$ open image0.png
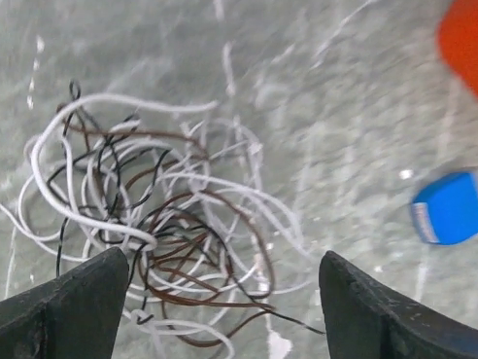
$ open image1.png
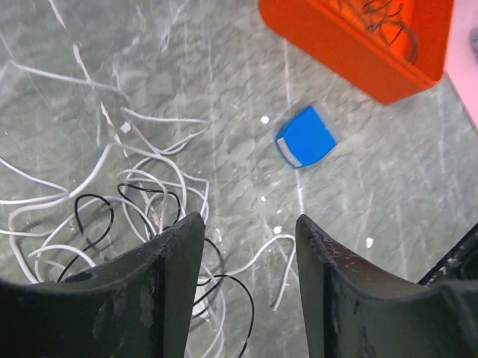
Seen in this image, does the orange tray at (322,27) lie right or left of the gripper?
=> right
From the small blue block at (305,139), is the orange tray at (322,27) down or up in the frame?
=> up
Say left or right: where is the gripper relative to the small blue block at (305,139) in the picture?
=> left
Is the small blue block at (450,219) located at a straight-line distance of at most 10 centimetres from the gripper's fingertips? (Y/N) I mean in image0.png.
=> N
